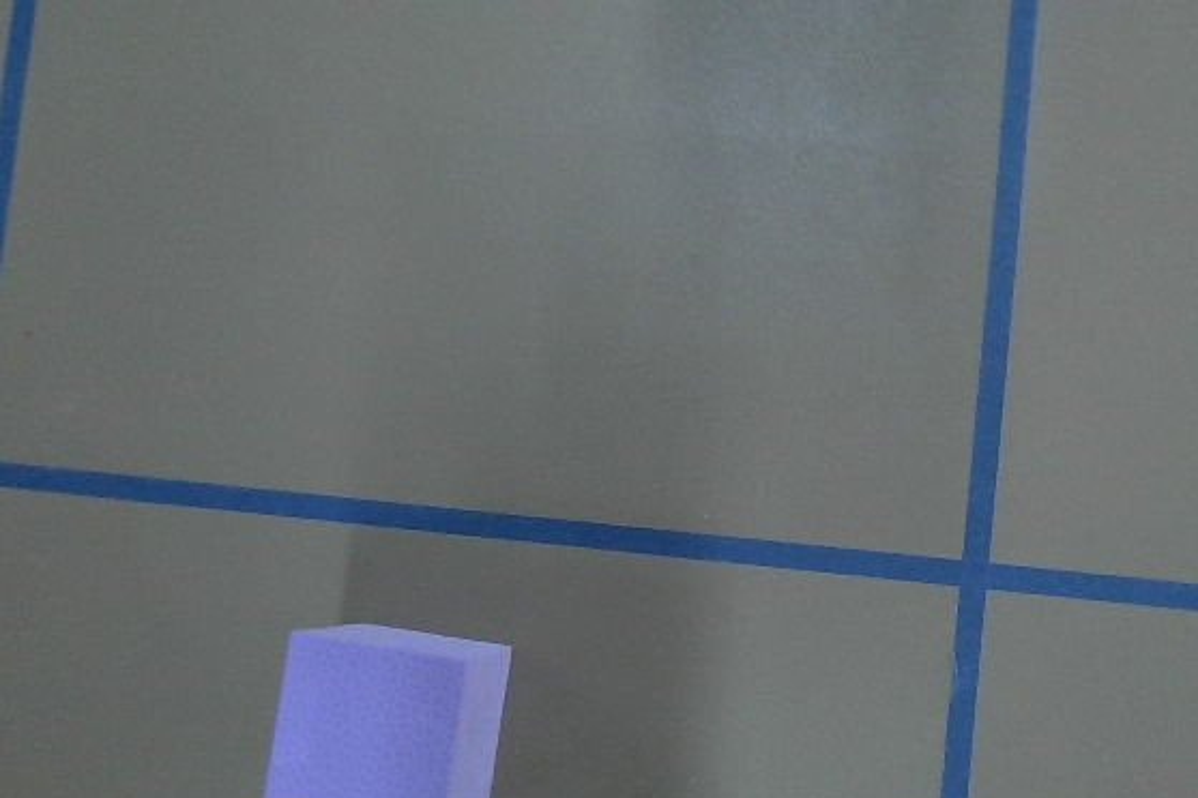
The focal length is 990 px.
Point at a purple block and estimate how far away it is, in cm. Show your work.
Position in the image: (389, 717)
Opposite edges: (279, 716), (494, 749)
Size in pixels = √((494 − 279)² + (749 − 716)²) = 218 px
Actual size ≈ 7.5 cm
Depth = focal length × actual size / size in pixels = 990 × 7.5 / 218 = 34.1 cm
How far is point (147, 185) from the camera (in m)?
0.40
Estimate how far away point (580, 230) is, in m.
0.39
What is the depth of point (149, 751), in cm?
38.7
